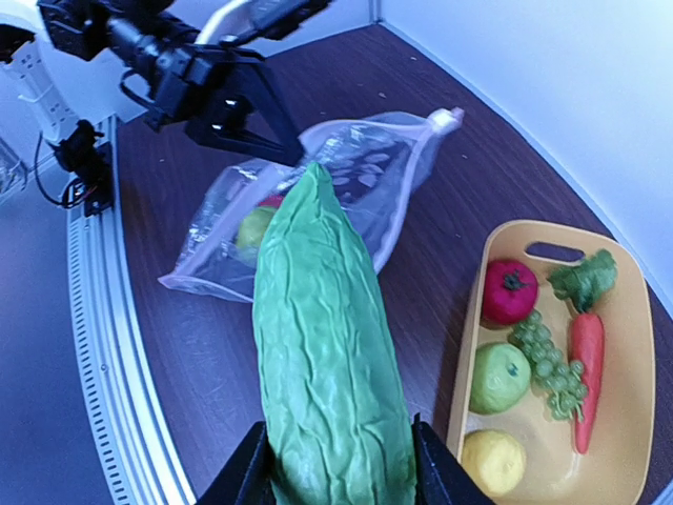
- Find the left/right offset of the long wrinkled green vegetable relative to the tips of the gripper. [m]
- Looks like 0.005 meters to the left.
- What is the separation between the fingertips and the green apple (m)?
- Looks like 0.280 meters.
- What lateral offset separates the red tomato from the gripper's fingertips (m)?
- About 0.183 meters to the right.
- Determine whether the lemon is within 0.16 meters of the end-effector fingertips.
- nope
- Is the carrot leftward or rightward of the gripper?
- Right, that's it.
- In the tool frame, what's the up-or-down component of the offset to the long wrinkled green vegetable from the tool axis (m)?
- Offset is 0.030 meters up.
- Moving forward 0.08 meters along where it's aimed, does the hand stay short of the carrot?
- yep
